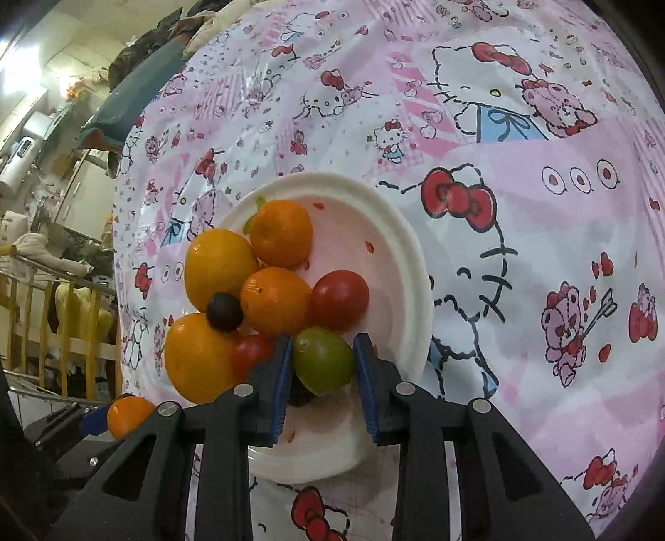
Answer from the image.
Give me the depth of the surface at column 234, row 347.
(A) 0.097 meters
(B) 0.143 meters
(B)
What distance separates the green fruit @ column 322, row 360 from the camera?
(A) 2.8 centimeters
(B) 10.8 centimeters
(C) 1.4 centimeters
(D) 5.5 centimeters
(B)
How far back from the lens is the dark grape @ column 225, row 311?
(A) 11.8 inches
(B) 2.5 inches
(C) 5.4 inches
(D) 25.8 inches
(C)
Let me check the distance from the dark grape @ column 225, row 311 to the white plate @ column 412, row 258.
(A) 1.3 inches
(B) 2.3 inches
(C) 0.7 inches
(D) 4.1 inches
(D)
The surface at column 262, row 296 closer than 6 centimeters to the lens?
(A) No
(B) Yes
(A)
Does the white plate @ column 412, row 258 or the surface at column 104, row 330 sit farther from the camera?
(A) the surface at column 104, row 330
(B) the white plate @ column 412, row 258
(A)
